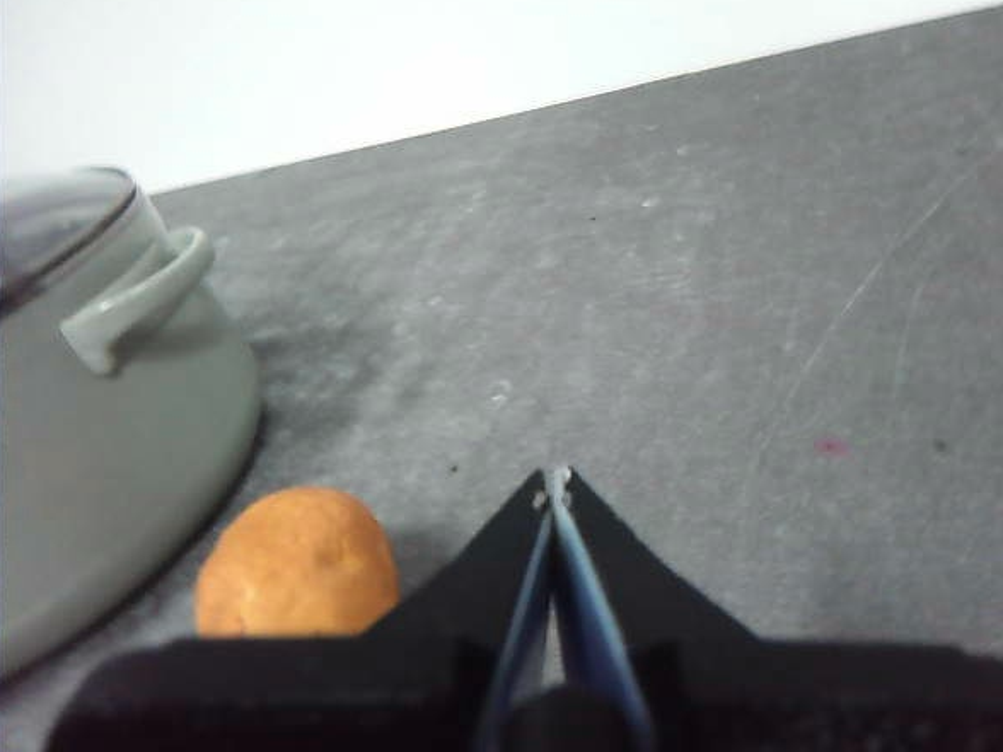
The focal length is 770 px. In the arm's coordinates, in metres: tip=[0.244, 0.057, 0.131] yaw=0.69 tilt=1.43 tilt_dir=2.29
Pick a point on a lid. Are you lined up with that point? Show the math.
Lid: pixel (50, 215)
Going straight down, the gripper lands: below the picture
Gap right in the picture ≈ -0.271 m
Gap up in the picture ≈ 0.286 m
Picture right, in the arm's axes = (cos(yaw), sin(yaw)) = (cos(0.69), sin(0.69)) = (0.771, 0.637)
Picture up, in the arm's axes = (-sin(yaw), cos(yaw)) = (-0.637, 0.771)
Move = gap right × picture right + gap up × picture up = -0.271 × (0.771, 0.637) + 0.286 × (-0.637, 0.771) = (-0.391, 0.048) m
New position = tip + move = (0.244, 0.057) + (-0.391, 0.048) = (-0.147, 0.105) m
Distance to move = √((-0.391)² + 0.048²) = 0.394 m
Lined up (within 0.02 m)? 0.394 ≥ 0.02, so no
